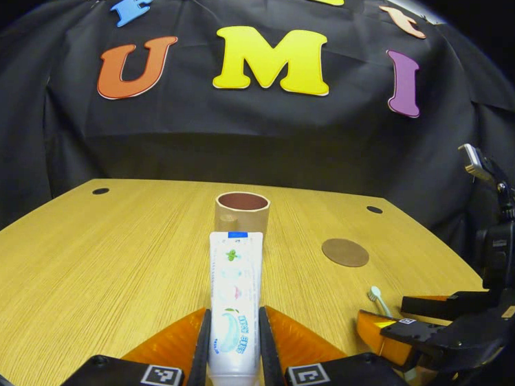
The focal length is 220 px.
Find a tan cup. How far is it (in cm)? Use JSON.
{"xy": [242, 212], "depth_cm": 26.6}
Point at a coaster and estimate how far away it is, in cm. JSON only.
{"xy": [345, 252], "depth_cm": 35.0}
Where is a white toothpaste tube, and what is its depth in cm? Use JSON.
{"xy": [234, 293], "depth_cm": 13.4}
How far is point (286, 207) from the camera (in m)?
0.524
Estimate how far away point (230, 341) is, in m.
0.115
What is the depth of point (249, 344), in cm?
11.4
